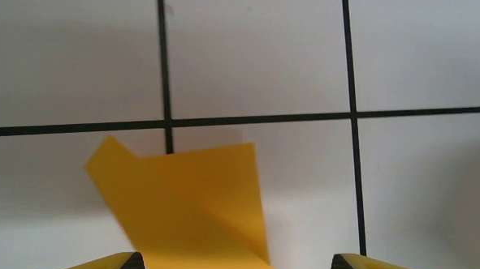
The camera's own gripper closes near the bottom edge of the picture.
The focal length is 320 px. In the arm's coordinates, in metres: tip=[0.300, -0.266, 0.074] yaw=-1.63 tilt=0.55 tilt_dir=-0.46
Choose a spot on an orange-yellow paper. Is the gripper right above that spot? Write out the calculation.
Orange-yellow paper: at (187, 209)
Going straight down, the gripper lands at: (209, 230)
Error right in the image ≈ -0.010 m
Error up in the image ≈ 0.009 m
Image right, in the arm's axes = (cos(yaw), sin(yaw)) = (cos(-1.63), sin(-1.63)) = (-0.059, -0.998)
Image up, in the arm's axes = (-sin(yaw), cos(yaw)) = (0.998, -0.059)
Move = error right · image right + error up · image up = -0.010 · (-0.059, -0.998) + 0.009 · (0.998, -0.059) = (0.010, 0.009) m
Target = tip + move = (0.300, -0.266) + (0.010, 0.009) = (0.310, -0.257) m
Length of the move = √(0.010² + 0.009²) = 0.013 m
Lined up (within 0.02 m)? 0.013 < 0.02, so yes
